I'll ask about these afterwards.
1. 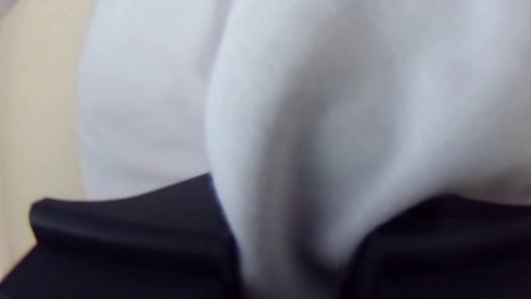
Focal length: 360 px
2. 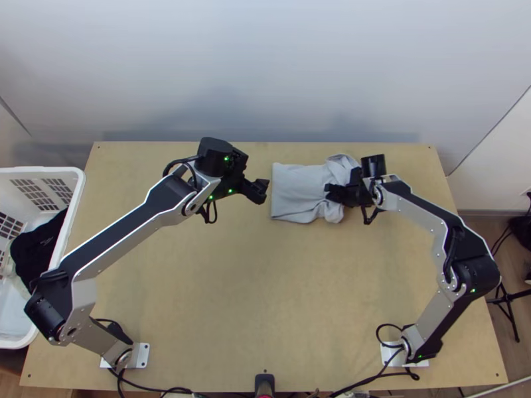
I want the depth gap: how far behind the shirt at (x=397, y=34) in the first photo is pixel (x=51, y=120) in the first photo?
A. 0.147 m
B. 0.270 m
B
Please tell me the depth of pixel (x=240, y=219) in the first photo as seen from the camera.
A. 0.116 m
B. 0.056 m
B
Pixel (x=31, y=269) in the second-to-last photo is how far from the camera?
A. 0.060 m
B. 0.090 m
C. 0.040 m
C
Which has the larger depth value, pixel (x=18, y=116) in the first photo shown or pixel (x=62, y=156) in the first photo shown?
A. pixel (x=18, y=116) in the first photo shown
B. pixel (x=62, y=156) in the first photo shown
A
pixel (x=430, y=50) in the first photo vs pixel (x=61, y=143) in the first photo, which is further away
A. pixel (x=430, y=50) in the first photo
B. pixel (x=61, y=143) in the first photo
B
